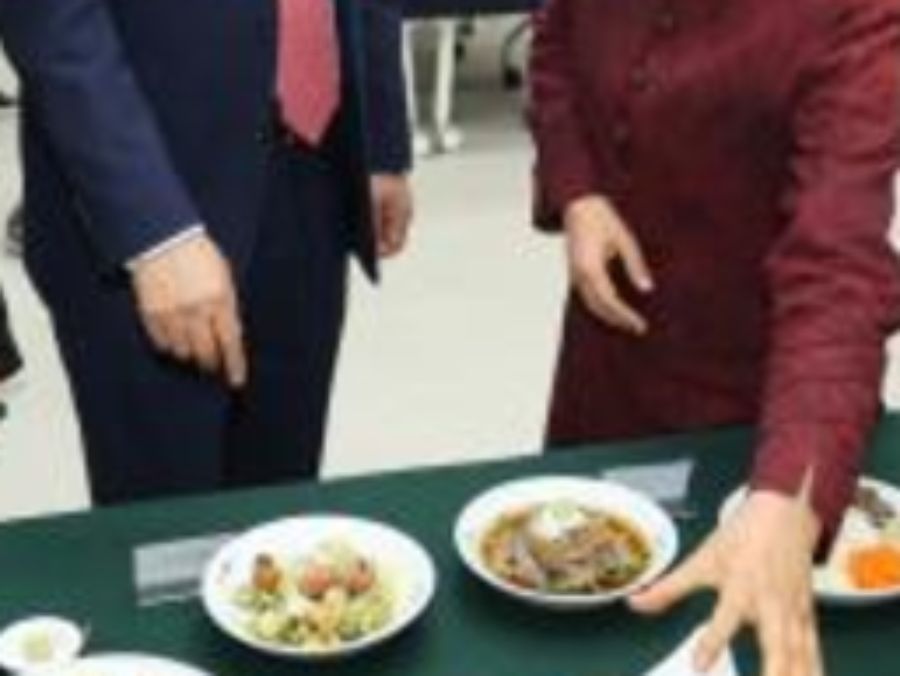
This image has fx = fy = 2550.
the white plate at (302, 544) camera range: 7.8 feet
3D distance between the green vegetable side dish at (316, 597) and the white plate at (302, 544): 0.3 feet
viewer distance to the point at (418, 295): 16.6 feet
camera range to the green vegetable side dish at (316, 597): 7.5 feet
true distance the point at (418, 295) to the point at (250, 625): 9.2 feet
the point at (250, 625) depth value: 7.4 feet
